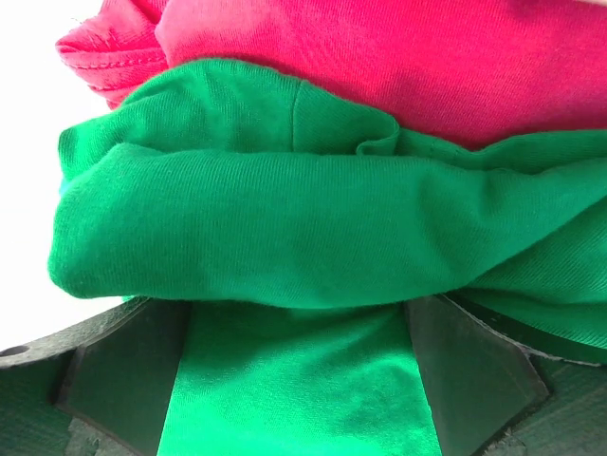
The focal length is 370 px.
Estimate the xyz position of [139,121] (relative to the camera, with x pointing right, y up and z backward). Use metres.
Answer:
(-0.047, 0.031, -0.106)

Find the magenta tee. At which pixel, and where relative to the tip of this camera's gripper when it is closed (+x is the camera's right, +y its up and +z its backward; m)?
(379, 57), offset (0.024, 0.068, 0.047)

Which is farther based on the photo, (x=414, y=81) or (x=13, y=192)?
(x=13, y=192)

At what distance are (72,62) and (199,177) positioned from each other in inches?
2.99

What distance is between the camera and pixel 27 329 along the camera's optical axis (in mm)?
206

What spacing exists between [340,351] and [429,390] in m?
0.03

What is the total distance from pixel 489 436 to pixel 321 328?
5.7cm

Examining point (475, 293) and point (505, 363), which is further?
point (475, 293)

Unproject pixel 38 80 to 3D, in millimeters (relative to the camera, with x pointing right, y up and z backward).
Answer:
(-107, 61, -150)

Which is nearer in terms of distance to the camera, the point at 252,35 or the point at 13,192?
the point at 252,35

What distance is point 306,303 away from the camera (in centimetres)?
10.0

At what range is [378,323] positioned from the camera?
12.7 cm

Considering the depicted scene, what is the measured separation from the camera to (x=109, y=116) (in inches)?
4.27

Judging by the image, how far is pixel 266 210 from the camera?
0.09 meters

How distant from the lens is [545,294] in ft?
0.34

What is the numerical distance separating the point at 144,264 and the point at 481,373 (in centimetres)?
8.4

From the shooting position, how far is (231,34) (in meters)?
0.11

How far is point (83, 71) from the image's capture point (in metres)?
0.13
